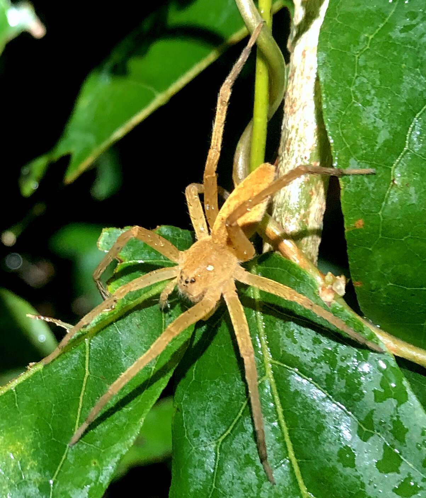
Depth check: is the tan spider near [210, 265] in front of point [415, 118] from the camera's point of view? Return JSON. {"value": false}
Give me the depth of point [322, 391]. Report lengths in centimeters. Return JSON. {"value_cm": 9.0}
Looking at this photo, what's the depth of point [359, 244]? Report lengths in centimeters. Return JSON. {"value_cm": 8.9}
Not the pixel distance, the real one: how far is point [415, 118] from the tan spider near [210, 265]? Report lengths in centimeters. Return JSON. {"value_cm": 4.0}
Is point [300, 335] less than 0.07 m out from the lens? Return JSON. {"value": false}
